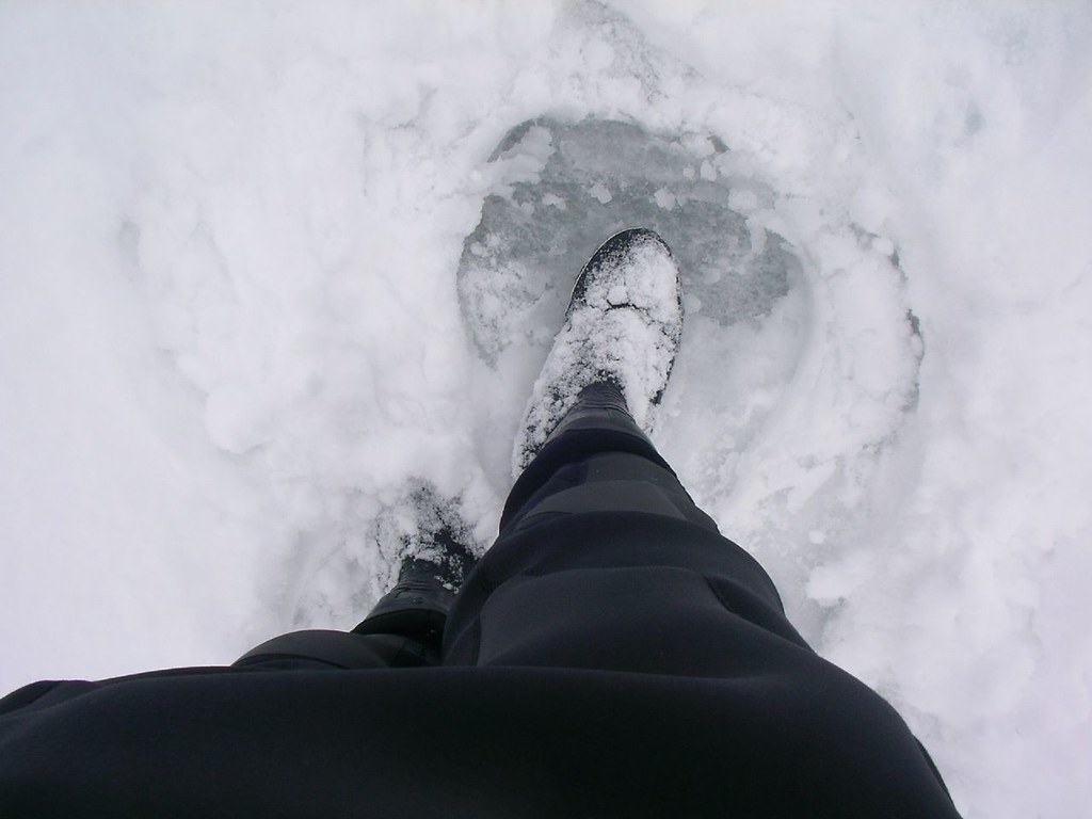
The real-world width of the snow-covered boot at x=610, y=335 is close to 12.8 cm.
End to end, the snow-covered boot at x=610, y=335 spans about 29.6 cm.
